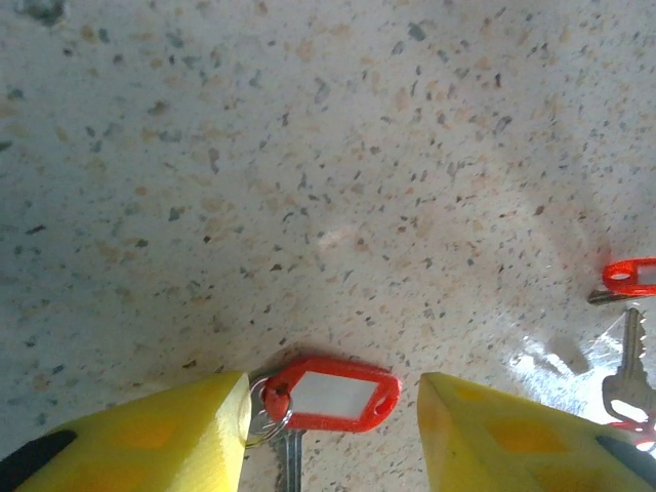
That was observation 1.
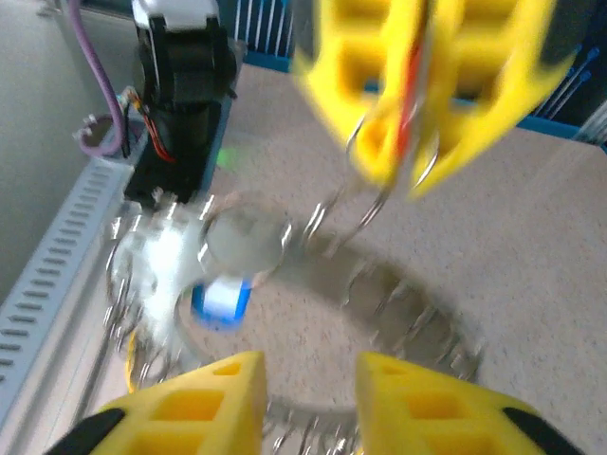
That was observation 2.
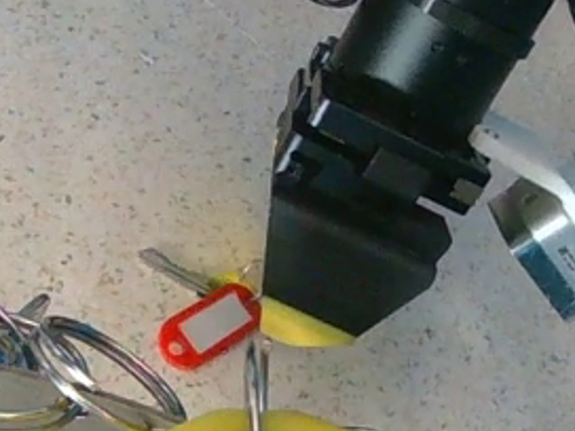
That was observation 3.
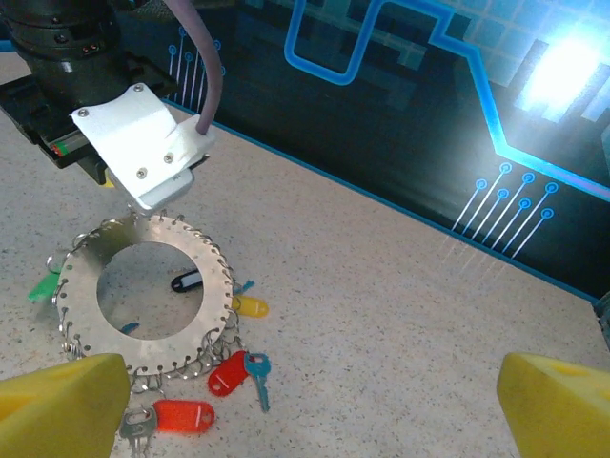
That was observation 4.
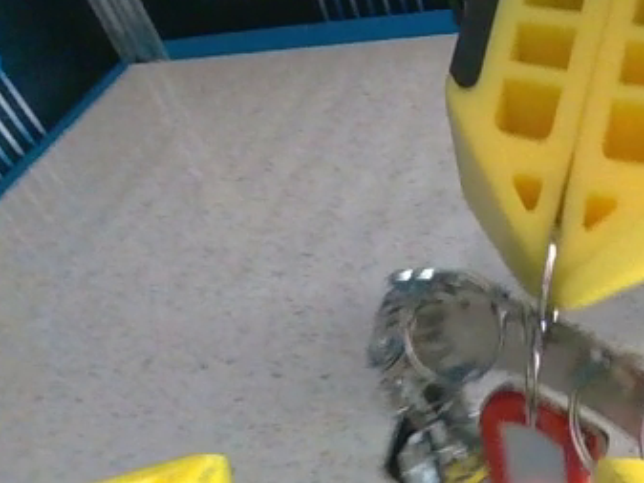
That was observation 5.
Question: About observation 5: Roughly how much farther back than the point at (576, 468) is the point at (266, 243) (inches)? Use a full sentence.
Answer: The offset in depth of the point at (266, 243) relative to the point at (576, 468) is 16.4 inches.

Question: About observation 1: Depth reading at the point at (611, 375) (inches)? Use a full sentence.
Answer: The photo places the point at (611, 375) at a depth of 7.3 inches.

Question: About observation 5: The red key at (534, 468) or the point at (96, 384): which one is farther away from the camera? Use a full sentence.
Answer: Between the red key at (534, 468) and the point at (96, 384), the greater distance from the camera belongs to the point at (96, 384).

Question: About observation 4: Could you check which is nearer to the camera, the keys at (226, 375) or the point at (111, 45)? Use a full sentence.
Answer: Looking at the keys at (226, 375) and the point at (111, 45), the camera sits closer to the point at (111, 45).

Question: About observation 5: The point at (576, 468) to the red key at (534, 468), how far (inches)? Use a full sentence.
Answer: Between the point at (576, 468) and the red key at (534, 468), the distance is 0.3 inches.

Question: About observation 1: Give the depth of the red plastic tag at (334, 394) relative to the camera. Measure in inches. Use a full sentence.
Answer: The camera's distance to the red plastic tag at (334, 394) comes out to 4.6 inches.

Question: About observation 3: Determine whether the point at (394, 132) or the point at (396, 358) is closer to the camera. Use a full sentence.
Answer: Between the point at (394, 132) and the point at (396, 358), the one more in the foreground is the point at (394, 132).

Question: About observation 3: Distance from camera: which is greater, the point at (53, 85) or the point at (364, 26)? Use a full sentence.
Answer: Between the point at (53, 85) and the point at (364, 26), the more distant from the lens is the point at (53, 85).

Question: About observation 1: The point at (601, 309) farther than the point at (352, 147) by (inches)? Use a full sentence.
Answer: The additional distance from the camera to the point at (601, 309), beyond the point at (352, 147), is 3.1 inches.

